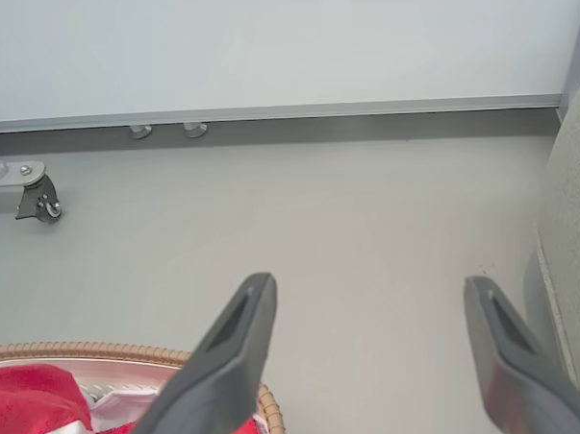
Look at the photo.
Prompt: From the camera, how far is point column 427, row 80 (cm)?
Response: The distance between the lens and point column 427, row 80 is 62.0 cm.

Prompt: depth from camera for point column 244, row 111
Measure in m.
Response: The distance between the lens and point column 244, row 111 is 0.707 m.

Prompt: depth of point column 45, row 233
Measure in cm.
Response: The range from the camera to point column 45, row 233 is 71.7 cm.

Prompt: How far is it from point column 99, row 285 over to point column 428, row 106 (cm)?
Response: Between point column 99, row 285 and point column 428, row 106, the distance is 49.4 cm.

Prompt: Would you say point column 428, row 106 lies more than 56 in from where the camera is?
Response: nope

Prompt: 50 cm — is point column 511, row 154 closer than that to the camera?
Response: nope

